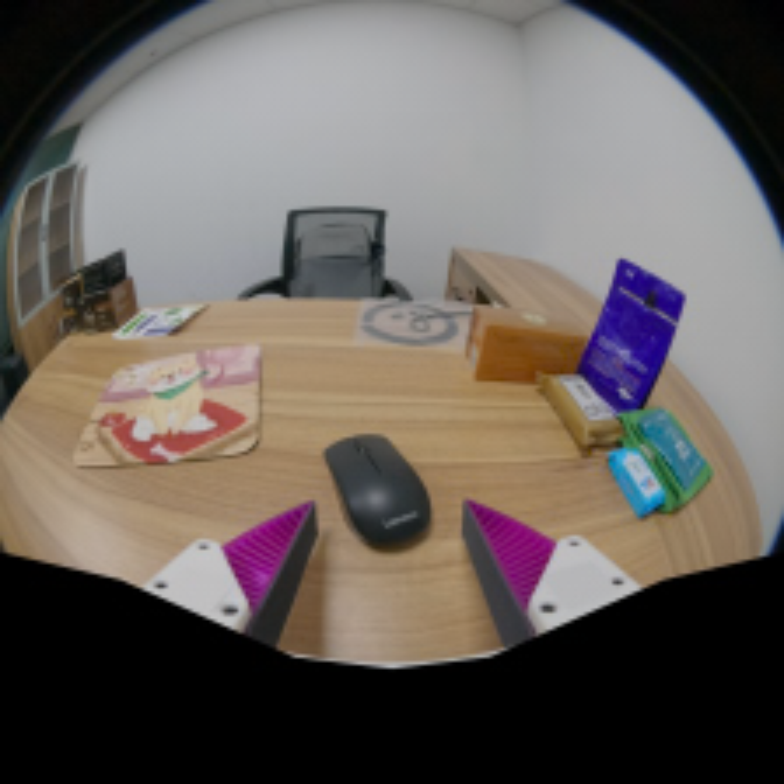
I'd like to know the width of the mouse. Report lengths in centimeters. Answer in JSON.
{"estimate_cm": 5.2}

